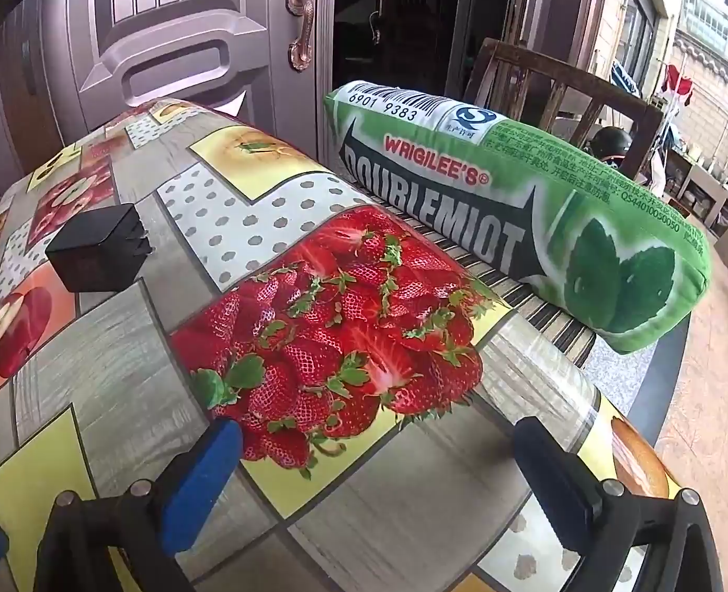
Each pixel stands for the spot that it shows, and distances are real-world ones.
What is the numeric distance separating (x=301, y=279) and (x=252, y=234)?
0.157ft

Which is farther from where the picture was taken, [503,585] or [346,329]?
[346,329]

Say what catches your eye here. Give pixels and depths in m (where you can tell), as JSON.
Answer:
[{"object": "black adapter", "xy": [99, 255]}, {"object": "green pillow", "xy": [565, 222]}, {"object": "wooden chair", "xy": [559, 89], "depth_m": 0.368}]

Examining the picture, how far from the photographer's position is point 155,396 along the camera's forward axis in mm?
108

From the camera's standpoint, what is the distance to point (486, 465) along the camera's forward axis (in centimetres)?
9.5

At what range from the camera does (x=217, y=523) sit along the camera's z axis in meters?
0.078

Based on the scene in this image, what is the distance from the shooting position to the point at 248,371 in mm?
118

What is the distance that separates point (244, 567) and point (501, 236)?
39.5 cm

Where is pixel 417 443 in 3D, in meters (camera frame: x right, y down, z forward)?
(0.018, 0.050, 0.101)

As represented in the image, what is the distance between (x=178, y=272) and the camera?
0.157 m

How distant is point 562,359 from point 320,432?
110 mm

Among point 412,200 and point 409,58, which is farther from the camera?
point 409,58

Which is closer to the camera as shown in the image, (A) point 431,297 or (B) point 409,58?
(A) point 431,297

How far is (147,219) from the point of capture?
0.623ft

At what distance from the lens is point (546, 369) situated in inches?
4.75

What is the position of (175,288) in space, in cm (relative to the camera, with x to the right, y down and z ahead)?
(-9.9, -0.6, 14.9)

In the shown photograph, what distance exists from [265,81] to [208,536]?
125.1cm

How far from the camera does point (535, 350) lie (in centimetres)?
12.7
